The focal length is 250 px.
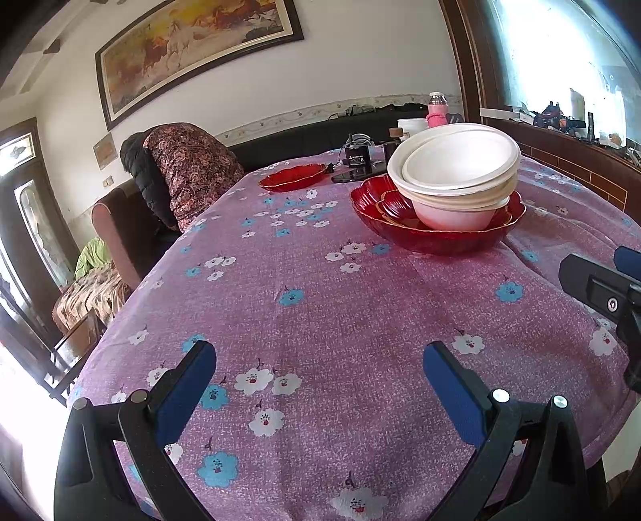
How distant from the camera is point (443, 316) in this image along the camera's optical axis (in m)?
0.16

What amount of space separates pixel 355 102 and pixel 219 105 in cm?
104.1

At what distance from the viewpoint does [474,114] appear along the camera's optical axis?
126.7cm

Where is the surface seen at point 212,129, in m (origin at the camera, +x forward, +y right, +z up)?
(1.587, -0.855, 1.118)

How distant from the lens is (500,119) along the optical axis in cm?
94.6

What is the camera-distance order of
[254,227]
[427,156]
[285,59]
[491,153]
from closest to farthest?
[491,153] → [427,156] → [254,227] → [285,59]

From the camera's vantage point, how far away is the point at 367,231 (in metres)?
0.29

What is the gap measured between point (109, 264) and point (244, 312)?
2.24m

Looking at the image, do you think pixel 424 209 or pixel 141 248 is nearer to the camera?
pixel 424 209

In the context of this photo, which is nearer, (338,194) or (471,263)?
(471,263)

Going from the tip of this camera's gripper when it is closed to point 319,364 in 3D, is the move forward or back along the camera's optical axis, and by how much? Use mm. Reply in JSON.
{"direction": "forward", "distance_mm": 22}

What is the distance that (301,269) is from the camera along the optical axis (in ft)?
0.83

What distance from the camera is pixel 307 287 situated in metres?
0.23

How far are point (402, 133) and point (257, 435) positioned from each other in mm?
622

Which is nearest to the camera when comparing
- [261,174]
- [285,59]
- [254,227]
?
[254,227]

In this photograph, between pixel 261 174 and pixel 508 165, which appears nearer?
pixel 508 165

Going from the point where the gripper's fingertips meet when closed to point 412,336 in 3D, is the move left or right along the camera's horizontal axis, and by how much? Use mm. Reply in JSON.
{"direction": "right", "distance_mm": 64}

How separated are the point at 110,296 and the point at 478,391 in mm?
1808

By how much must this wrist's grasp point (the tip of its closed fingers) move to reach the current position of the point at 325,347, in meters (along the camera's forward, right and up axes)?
(0.035, 0.004, -0.019)

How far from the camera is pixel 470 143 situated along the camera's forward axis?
21.8cm

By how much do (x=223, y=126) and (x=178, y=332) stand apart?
1924 millimetres

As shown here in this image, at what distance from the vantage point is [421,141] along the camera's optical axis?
25.5cm

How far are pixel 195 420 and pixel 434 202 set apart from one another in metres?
0.25

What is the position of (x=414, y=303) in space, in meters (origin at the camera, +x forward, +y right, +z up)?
(0.181, 0.074, -0.026)

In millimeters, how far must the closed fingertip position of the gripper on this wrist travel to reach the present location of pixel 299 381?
39

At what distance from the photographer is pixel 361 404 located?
0.398 ft

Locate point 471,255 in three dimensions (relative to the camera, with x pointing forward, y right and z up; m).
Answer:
(0.199, 0.142, 0.014)
